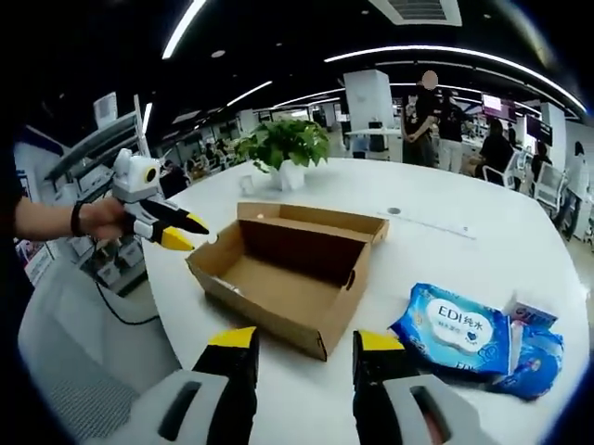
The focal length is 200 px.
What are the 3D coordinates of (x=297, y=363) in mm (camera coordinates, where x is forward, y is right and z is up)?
(222, -10, -165)

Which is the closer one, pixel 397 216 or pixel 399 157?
pixel 397 216

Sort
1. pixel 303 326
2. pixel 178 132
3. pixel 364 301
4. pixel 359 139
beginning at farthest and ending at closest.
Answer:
pixel 178 132 → pixel 359 139 → pixel 364 301 → pixel 303 326

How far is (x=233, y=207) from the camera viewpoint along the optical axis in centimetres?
74.7

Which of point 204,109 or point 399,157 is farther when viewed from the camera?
point 204,109

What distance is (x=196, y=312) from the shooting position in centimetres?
31.6

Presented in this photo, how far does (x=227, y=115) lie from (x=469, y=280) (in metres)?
6.65

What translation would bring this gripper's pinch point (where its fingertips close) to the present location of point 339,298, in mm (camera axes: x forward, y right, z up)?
(71, 25, -7)

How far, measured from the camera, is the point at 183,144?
4.52 meters

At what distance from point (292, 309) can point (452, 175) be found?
3.047 feet

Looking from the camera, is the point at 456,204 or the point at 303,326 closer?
the point at 303,326

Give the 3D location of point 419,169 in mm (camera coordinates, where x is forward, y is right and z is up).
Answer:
(822, 572, 351)

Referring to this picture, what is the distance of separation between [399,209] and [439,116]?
243.2 cm

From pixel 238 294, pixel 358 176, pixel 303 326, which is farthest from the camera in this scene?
pixel 358 176

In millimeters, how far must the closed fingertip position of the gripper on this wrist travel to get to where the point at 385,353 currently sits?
59

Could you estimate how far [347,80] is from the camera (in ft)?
13.41

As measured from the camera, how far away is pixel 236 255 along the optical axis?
42.4 cm

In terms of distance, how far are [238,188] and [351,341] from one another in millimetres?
943

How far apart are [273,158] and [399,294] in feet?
1.82

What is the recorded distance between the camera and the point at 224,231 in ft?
1.27

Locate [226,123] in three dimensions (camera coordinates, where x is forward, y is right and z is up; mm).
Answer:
(5007, -2430, 3601)

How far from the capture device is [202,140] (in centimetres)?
483.5

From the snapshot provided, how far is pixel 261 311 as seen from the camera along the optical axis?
21.6cm

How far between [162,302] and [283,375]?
13.01 inches

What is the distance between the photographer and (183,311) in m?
0.32

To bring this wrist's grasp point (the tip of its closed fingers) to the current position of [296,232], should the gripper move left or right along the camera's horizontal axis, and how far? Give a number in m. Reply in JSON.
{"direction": "left", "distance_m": 0.026}

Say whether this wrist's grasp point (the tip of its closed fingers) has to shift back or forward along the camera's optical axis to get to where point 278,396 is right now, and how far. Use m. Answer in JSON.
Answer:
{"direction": "forward", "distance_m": 0.056}
